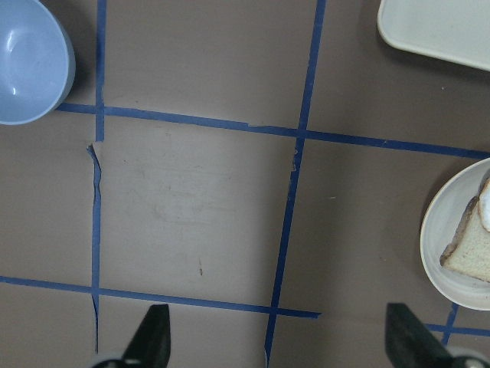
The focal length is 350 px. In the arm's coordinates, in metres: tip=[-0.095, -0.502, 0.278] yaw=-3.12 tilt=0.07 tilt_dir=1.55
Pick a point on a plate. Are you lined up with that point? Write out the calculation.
Plate: at (468, 291)
Going straight down, the gripper lands at: (259, 189)
Gap right in the picture ≈ 0.268 m
Gap up in the picture ≈ -0.139 m
Picture right, in the arm's axes = (cos(yaw), sin(yaw)) = (cos(-3.12), sin(-3.12)) = (-1.000, -0.022)
Picture up, in the arm's axes = (-sin(yaw), cos(yaw)) = (0.022, -1.000)
Move = gap right × picture right + gap up × picture up = 0.268 × (-1.000, -0.022) + (-0.139) × (0.022, -1.000) = (-0.271, 0.133) m
Goal = tip + move = (-0.095, -0.502) + (-0.271, 0.133) = (-0.366, -0.369) m
Length of the move = √((-0.271)² + 0.133²) = 0.302 m
Lined up (within 0.02 m)? 0.302 ≥ 0.02, so no
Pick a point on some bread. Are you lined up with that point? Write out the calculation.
Bread: at (467, 256)
Going straight down, the gripper lands at: (259, 189)
Gap right in the picture ≈ 0.255 m
Gap up in the picture ≈ -0.087 m
Picture right, in the arm's axes = (cos(yaw), sin(yaw)) = (cos(-3.12), sin(-3.12)) = (-1.000, -0.022)
Picture up, in the arm's axes = (-sin(yaw), cos(yaw)) = (0.022, -1.000)
Move = gap right × picture right + gap up × picture up = 0.255 × (-1.000, -0.022) + (-0.087) × (0.022, -1.000) = (-0.257, 0.081) m
Goal = tip + move = (-0.095, -0.502) + (-0.257, 0.081) = (-0.352, -0.421) m
Length of the move = √((-0.257)² + 0.081²) = 0.269 m
Lined up (within 0.02 m)? 0.269 ≥ 0.02, so no
